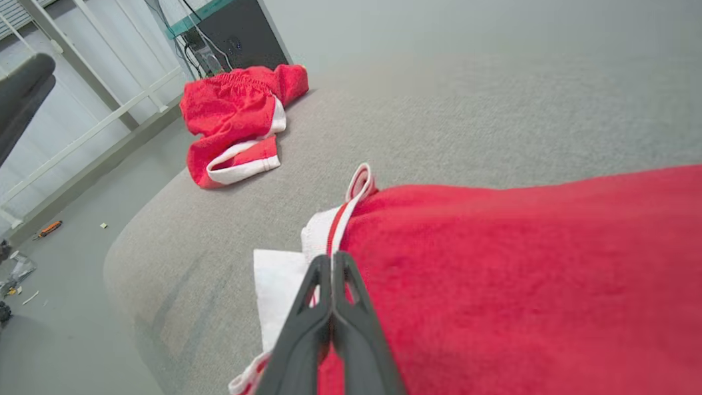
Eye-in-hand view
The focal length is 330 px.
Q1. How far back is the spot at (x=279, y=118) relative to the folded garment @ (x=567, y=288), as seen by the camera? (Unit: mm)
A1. 268 mm.

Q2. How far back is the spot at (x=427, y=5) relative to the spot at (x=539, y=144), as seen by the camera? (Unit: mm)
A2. 462 mm.

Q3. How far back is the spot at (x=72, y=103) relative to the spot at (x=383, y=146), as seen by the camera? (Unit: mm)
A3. 1467 mm.

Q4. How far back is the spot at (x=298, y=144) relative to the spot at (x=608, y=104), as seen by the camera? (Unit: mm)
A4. 132 mm.

